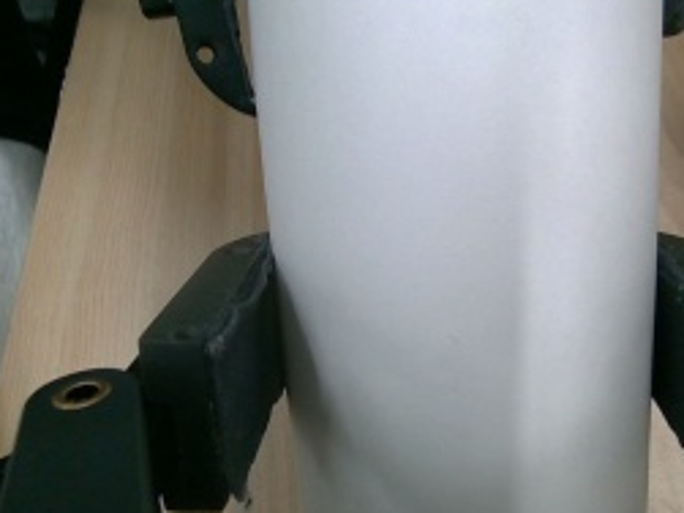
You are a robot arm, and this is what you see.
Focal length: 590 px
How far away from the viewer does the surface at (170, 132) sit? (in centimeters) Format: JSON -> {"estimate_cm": 25.8}
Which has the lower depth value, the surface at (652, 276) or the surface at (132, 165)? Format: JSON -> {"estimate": "surface at (652, 276)"}
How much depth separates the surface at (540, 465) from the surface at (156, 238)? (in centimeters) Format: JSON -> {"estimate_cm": 15.7}
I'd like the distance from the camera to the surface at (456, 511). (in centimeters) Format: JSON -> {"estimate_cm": 7.6}
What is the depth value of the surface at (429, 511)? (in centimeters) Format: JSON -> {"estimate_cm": 7.8}
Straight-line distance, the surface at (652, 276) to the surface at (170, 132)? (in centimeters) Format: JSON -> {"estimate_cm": 22.0}
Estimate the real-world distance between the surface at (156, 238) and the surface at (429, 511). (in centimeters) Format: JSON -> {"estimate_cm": 17.8}
